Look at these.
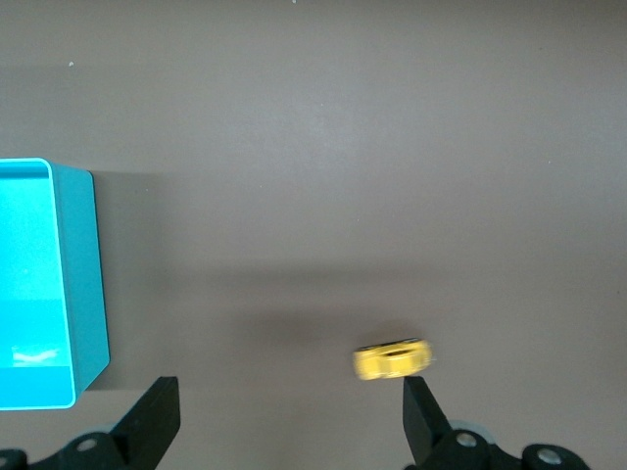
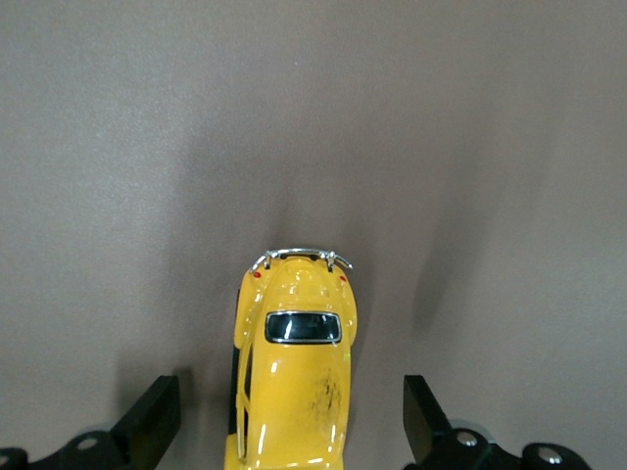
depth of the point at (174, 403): 14cm
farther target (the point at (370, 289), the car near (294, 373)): the point at (370, 289)
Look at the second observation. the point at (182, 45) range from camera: 14cm
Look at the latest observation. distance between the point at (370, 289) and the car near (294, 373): 6cm
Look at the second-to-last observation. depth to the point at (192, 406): 60cm
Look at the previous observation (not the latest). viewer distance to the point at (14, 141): 54cm
